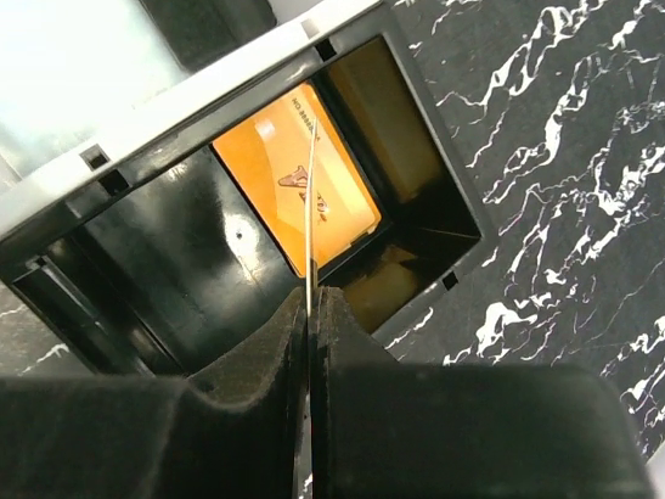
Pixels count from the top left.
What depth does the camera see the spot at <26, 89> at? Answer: about 0.204 m
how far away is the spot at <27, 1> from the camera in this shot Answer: about 0.201 m
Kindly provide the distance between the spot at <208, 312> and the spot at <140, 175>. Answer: about 0.108 m
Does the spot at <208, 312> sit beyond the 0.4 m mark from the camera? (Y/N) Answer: N
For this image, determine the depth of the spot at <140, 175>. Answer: about 0.158 m
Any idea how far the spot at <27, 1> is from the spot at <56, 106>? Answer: about 0.044 m
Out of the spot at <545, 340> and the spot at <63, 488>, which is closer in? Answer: the spot at <63, 488>
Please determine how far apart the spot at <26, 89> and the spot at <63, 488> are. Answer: about 0.226 m
